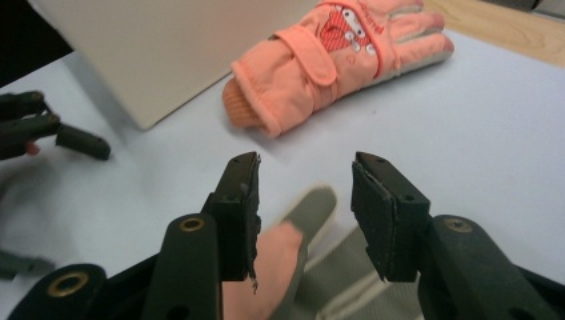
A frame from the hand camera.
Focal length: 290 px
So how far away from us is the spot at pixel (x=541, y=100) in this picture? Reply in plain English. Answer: The range from the camera to the spot at pixel (x=541, y=100) is 0.216 m.
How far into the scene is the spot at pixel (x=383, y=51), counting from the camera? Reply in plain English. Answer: The spot at pixel (x=383, y=51) sits 0.226 m from the camera.
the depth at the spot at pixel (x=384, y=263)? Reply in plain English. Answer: In camera coordinates, the spot at pixel (x=384, y=263) has a depth of 0.080 m.
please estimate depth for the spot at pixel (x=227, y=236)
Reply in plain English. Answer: The depth of the spot at pixel (x=227, y=236) is 0.076 m.
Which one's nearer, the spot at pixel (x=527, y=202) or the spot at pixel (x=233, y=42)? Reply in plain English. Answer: Weighing the spot at pixel (x=527, y=202) against the spot at pixel (x=233, y=42) for camera distance, the nearer is the spot at pixel (x=527, y=202).
